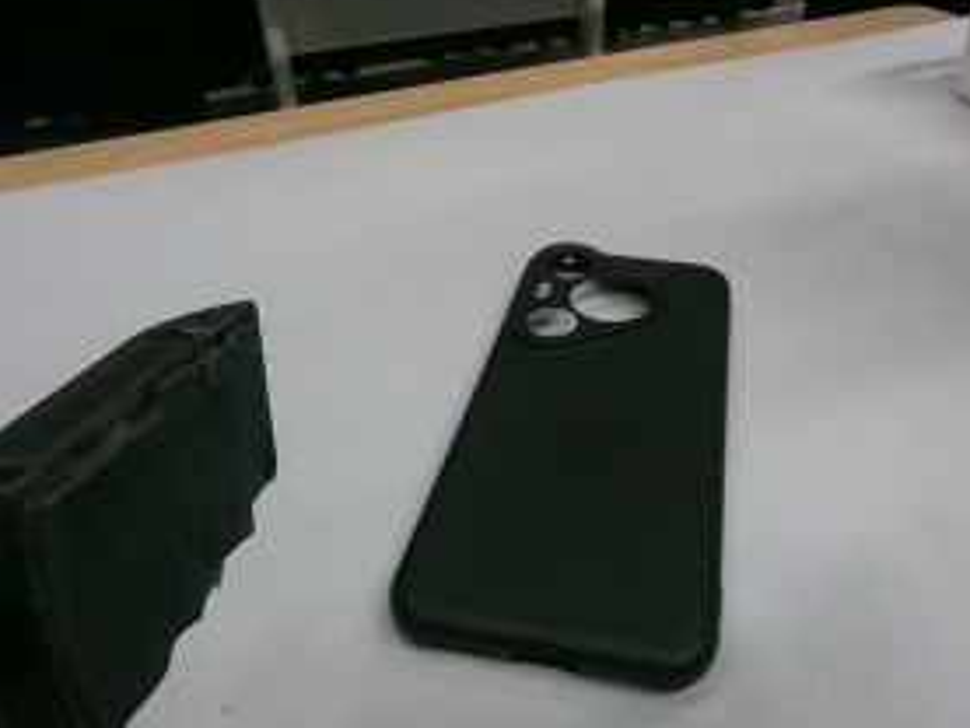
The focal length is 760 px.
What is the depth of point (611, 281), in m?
0.283
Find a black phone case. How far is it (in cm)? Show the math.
Pixel: (583, 449)
Edges: (456, 435), (721, 486)
Span in the image = √((721 − 456)² + (486 − 435)²) = 270 px
Real span ≈ 7.5 cm
Distance from the camera = focal length × real span ÷ span in the image = 760 × 7.5 ÷ 270 = 21.1 cm
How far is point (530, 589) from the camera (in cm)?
17.8
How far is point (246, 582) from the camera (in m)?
0.191
